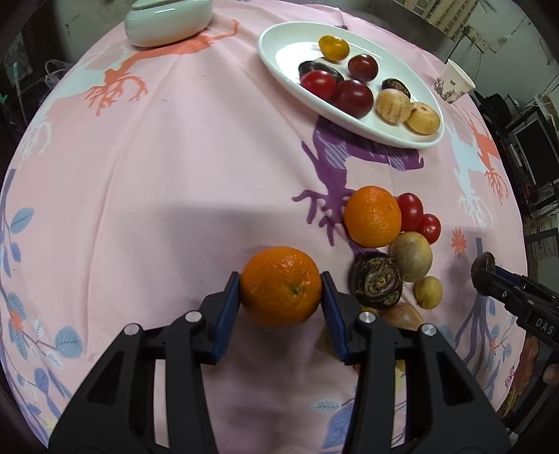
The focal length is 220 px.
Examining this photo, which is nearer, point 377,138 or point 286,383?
point 286,383

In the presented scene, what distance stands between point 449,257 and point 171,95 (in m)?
0.332

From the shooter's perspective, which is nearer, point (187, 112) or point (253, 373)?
point (253, 373)

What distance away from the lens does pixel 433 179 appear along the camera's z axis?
202mm

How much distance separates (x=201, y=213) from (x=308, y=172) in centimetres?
8.4

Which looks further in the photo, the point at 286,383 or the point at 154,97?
the point at 154,97

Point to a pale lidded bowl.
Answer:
[167, 17]

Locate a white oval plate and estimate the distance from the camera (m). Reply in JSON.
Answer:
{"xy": [279, 45], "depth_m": 0.201}

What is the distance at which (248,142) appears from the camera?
0.539ft

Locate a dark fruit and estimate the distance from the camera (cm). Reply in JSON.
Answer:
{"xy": [376, 279], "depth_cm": 13.3}

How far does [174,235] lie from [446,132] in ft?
1.268

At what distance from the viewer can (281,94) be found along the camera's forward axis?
0.189 metres

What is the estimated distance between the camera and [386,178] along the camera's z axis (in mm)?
182

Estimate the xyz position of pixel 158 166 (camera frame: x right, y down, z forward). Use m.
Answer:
(-0.094, -0.043, 0.144)

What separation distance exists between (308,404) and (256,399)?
39 millimetres

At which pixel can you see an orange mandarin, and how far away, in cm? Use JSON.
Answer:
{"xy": [280, 287], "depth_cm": 9.7}

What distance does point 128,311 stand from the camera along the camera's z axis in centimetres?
11.1

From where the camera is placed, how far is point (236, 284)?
0.105 meters

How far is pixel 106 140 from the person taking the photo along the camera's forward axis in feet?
0.452

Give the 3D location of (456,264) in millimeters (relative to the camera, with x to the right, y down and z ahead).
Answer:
(196, 47, 176)

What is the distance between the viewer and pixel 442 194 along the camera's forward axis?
0.200 m
